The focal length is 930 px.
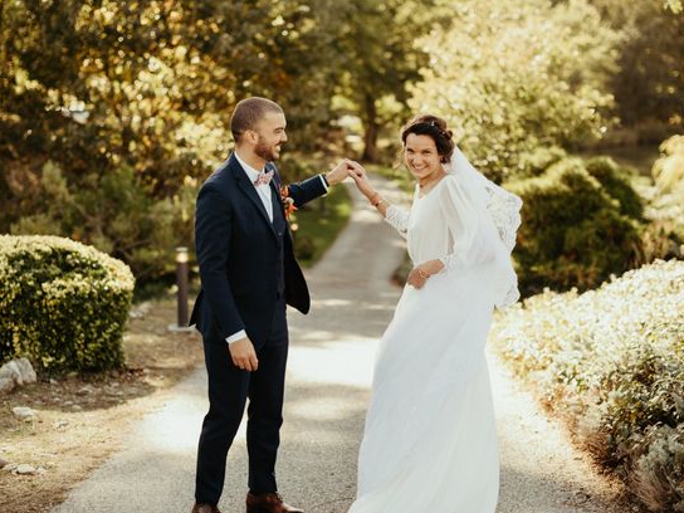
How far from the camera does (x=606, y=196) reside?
1497 centimetres

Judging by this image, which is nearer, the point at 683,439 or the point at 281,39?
the point at 683,439

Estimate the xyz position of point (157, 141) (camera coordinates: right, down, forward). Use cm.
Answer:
(-390, -244, 1957)

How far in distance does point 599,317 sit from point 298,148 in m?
15.3

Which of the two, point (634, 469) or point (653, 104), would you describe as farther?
point (653, 104)

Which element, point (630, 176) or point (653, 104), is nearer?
point (630, 176)

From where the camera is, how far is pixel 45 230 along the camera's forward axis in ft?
48.1

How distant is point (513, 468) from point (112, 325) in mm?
4268

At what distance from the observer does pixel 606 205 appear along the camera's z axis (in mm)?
14925

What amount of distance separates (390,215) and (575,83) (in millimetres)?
37703

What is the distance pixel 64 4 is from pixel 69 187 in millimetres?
4031

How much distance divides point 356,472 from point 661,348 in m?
2.35

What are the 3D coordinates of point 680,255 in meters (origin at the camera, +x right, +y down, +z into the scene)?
(4.91, -0.01, 13.51)

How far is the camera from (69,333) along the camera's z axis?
339 inches

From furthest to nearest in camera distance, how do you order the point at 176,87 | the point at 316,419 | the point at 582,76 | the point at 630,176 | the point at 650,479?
1. the point at 582,76
2. the point at 176,87
3. the point at 630,176
4. the point at 316,419
5. the point at 650,479

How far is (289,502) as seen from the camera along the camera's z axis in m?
5.61

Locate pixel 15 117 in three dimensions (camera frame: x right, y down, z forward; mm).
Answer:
(-6695, -2851, 18896)

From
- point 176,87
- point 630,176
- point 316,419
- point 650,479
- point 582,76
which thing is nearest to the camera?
point 650,479

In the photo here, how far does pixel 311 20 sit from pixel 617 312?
15.6 m

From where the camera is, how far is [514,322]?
10.2 metres

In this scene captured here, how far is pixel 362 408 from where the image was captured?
815 cm

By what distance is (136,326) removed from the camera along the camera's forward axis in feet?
40.4

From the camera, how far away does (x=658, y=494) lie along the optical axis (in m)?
5.09
